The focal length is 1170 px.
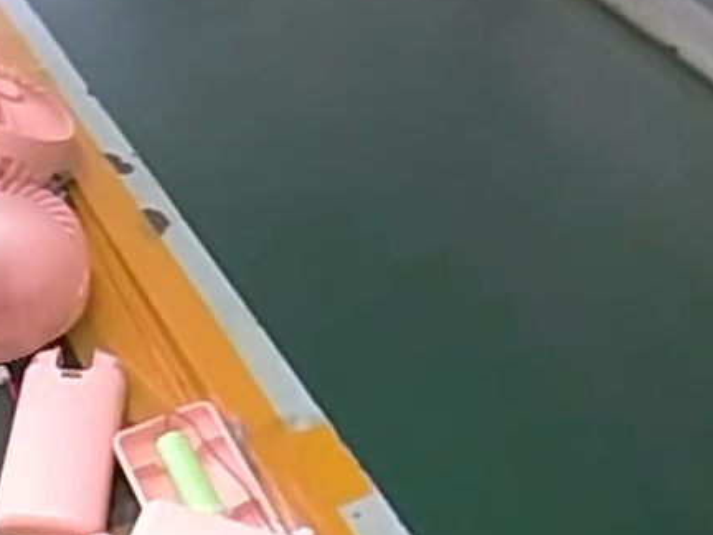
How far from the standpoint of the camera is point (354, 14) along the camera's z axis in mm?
1053

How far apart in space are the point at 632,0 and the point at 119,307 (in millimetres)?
413

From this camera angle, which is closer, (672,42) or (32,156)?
(32,156)

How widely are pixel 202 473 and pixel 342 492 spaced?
5.8 centimetres

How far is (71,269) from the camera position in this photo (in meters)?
0.49

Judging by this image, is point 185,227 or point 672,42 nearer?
point 185,227

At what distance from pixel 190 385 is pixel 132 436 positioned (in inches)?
1.66

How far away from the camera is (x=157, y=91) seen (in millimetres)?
1110

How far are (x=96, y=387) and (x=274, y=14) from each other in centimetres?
64.0

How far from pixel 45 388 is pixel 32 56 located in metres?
0.25

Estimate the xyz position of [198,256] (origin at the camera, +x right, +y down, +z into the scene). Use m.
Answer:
(-0.076, -0.005, 0.559)

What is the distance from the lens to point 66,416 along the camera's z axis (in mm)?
487

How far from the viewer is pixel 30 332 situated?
1.613ft

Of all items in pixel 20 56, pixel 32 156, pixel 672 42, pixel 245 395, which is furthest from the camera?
pixel 672 42

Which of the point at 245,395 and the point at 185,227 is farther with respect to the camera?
the point at 185,227

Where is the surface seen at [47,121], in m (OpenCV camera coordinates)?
(-0.153, -0.072, 0.568)

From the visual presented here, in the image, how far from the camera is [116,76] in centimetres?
108.0

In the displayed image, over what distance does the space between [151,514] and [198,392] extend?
7.6cm

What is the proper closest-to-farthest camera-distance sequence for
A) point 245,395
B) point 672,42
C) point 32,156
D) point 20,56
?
point 245,395, point 32,156, point 20,56, point 672,42

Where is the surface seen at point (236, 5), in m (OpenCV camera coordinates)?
(-0.109, -0.237, 1.055)

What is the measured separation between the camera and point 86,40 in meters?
1.03

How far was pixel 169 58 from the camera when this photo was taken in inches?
42.74

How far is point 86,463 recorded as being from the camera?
18.85 inches
